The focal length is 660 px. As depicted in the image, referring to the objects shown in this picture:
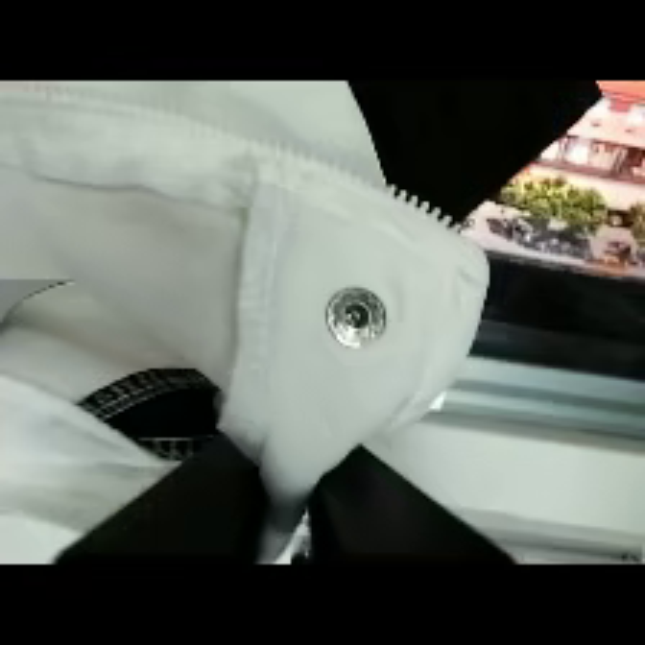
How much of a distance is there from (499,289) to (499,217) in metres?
0.044

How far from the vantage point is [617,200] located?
14.06 inches

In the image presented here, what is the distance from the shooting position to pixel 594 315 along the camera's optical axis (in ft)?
1.274

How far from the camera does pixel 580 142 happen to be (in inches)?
13.48

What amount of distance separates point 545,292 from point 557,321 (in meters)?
0.020

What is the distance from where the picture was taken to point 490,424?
41.5 cm

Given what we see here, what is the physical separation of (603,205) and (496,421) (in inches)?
5.52

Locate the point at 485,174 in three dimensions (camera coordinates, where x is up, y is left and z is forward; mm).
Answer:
(96, -107, 343)

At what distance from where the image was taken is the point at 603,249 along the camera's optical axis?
370 millimetres

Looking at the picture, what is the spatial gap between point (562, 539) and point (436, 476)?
10.5 cm

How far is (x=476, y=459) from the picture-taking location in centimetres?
42.5

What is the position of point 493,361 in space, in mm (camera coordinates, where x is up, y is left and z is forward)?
(-2, -129, 399)

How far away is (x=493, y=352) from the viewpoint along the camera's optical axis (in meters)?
0.398

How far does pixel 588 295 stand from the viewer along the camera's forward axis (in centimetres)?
38.3

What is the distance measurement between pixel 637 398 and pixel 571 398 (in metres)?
0.041

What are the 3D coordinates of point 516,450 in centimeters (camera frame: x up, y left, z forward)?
(-5.9, -15.1, 42.2)

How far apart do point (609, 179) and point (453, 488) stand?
0.207 metres

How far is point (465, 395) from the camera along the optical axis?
1.337 feet
